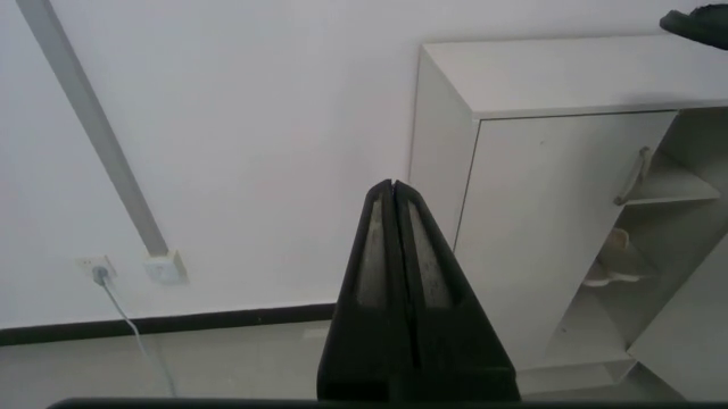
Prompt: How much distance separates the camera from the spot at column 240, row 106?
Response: Close to 57.3 centimetres.

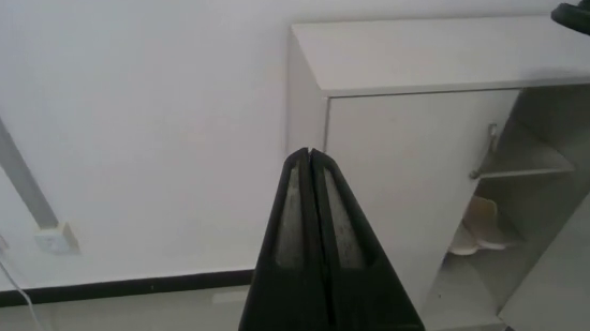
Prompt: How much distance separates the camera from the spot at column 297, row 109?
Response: Close to 49.5 centimetres.

